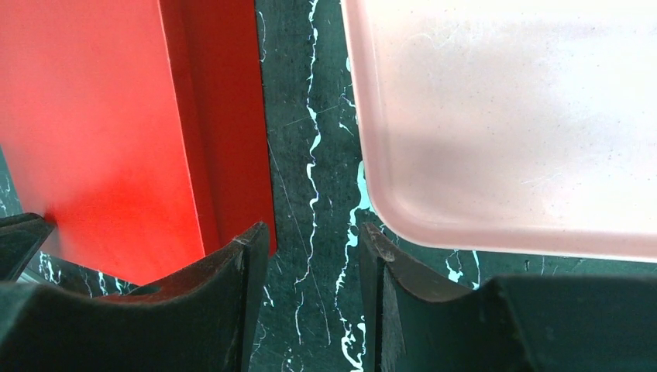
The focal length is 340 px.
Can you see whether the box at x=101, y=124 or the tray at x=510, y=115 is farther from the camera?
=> the box
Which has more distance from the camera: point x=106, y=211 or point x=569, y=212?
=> point x=106, y=211
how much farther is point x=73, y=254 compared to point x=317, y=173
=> 4.0cm
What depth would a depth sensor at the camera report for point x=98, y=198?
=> 21.9cm
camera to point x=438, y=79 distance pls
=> 16.3cm
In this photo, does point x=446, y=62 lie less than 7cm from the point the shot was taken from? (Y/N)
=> N
